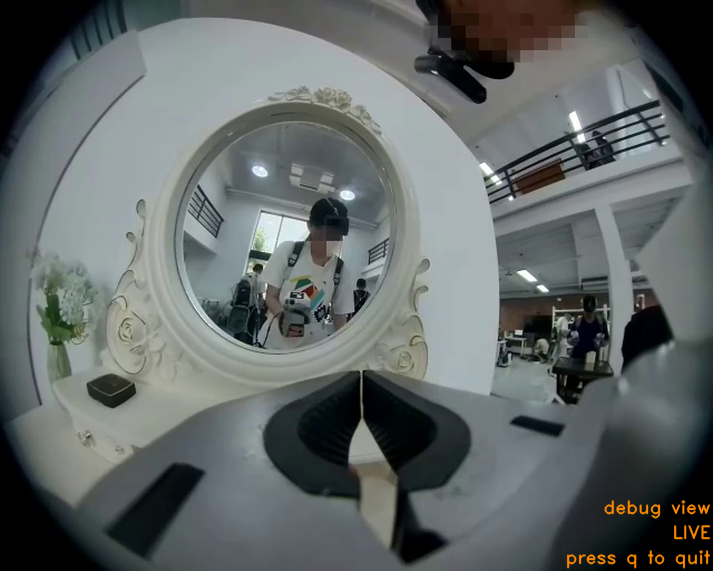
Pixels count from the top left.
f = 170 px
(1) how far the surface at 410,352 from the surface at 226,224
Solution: Around 44.2 cm
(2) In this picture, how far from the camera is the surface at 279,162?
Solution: Around 30.2 cm
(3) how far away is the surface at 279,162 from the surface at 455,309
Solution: Around 58.2 cm
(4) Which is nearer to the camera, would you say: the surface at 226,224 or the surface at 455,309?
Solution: The surface at 226,224
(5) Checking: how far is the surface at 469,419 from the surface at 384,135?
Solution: Around 54.0 cm
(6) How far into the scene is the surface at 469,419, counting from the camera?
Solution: Around 4.5 cm
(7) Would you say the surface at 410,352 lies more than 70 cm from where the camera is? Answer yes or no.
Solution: No
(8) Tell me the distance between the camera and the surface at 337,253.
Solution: Around 33.4 cm
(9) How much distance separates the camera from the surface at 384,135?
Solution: Around 35.0 cm
